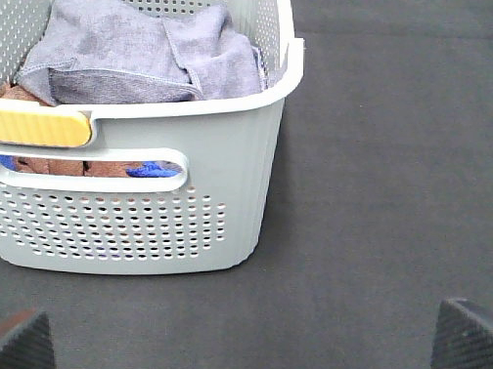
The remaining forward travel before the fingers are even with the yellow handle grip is 15.9 cm.
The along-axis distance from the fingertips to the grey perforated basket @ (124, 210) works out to 21.0 cm.
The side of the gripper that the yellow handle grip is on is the left.
